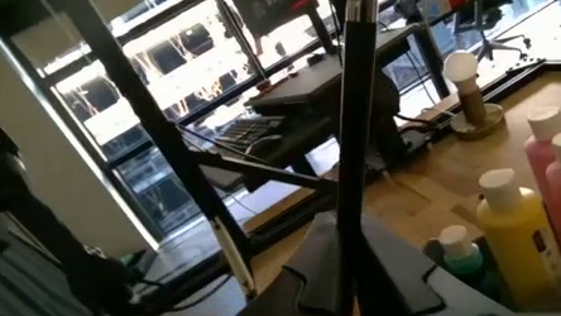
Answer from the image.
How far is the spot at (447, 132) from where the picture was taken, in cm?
Maybe 80.0 cm.
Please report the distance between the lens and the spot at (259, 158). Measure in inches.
Looks like 43.4 in.
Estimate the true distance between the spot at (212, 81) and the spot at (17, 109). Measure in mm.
It comes to 1503 mm.
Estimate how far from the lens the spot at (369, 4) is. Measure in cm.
It's 7.8 cm away.
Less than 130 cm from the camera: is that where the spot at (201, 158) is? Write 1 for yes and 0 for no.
1
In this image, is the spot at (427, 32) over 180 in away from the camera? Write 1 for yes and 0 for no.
0
